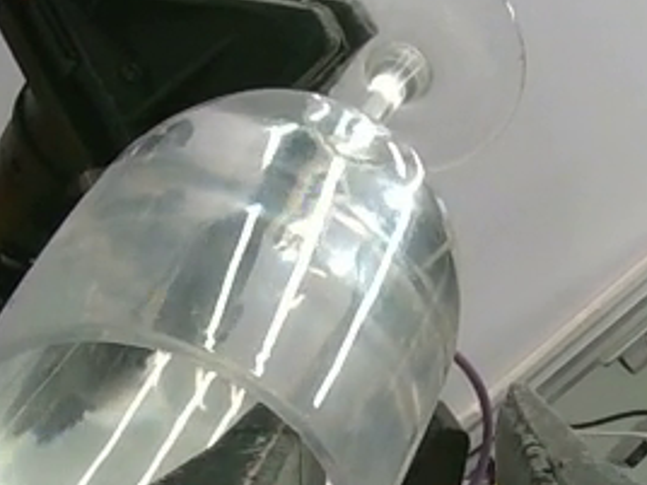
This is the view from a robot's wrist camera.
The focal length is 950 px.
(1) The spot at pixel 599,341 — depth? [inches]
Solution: It's about 34.8 inches away.
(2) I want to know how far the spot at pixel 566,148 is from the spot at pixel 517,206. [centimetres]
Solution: About 6.7 centimetres.
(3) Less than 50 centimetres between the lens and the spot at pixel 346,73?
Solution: yes
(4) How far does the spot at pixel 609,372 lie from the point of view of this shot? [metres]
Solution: Estimated at 0.905 metres.
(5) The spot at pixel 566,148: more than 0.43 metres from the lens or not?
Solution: yes
